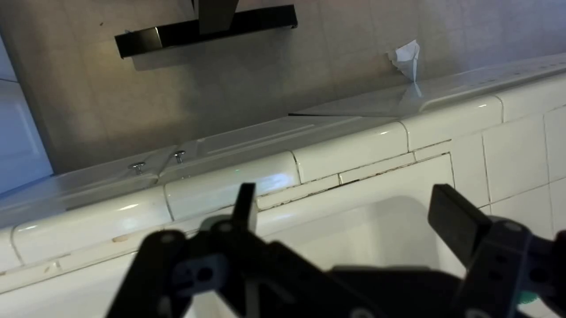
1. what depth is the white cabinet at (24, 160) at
27.9 inches
